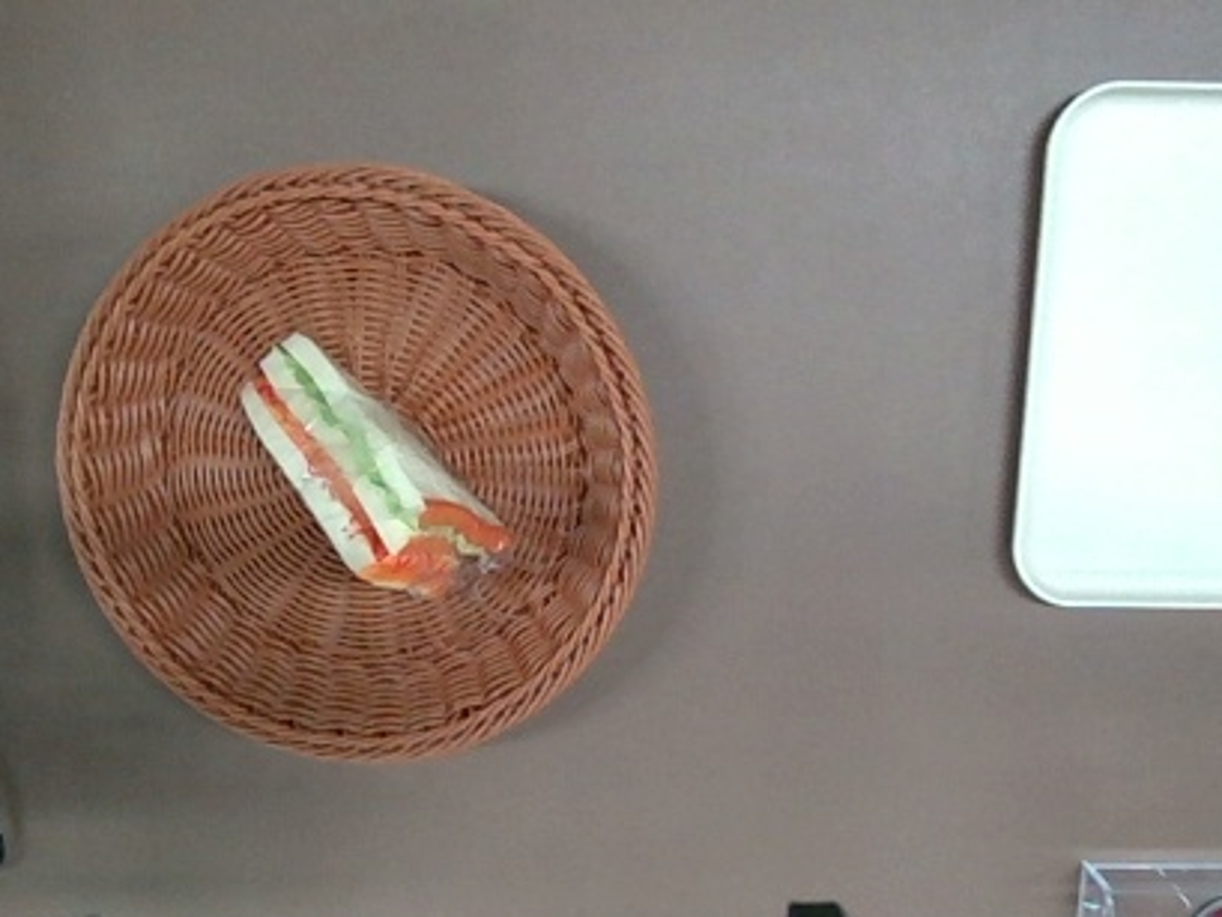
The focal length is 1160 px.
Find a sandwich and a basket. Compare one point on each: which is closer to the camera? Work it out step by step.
Sandwich: at (368, 470), depth ≈ 52.5 cm
Basket: at (168, 586), depth ≈ 59.0 cm
Comparison: 52.5 < 59.0
Closer: sandwich
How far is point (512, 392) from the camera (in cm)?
59.6
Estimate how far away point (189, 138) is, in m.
0.586
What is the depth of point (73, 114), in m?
0.585
